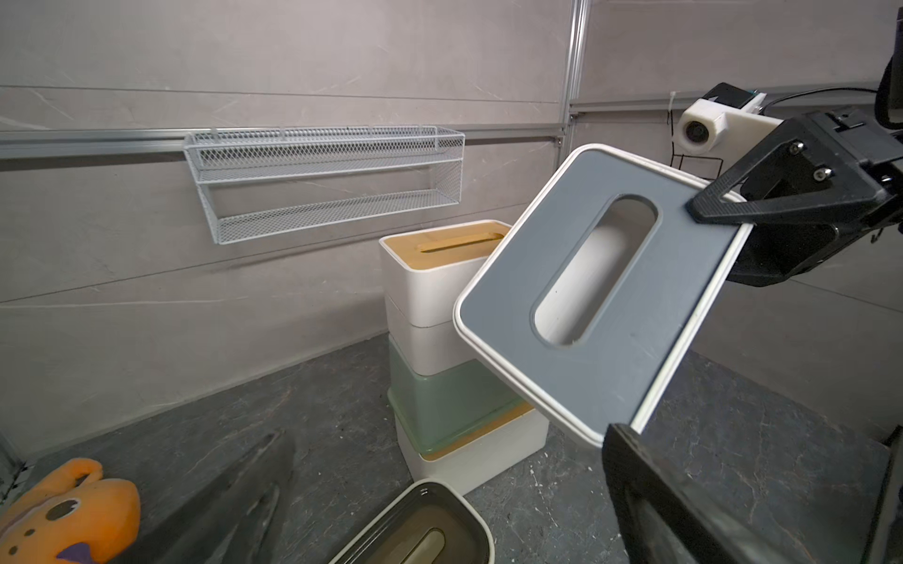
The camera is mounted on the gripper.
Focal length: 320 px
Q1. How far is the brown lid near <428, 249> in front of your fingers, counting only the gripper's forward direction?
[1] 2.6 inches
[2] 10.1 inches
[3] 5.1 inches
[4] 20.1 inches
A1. 2

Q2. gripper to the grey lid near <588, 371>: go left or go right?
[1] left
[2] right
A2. 2

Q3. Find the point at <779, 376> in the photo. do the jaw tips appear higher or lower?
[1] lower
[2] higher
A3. 1

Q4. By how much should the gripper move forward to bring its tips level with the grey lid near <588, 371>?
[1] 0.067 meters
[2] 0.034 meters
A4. 1

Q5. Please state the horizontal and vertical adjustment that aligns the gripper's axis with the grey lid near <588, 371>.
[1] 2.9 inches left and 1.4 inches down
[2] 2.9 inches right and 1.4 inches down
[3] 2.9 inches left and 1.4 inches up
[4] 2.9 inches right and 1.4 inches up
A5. 2

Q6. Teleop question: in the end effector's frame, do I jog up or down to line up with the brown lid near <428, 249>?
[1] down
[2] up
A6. 1

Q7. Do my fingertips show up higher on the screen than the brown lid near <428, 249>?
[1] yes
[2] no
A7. 2

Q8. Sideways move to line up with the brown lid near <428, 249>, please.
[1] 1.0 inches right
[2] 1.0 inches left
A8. 2

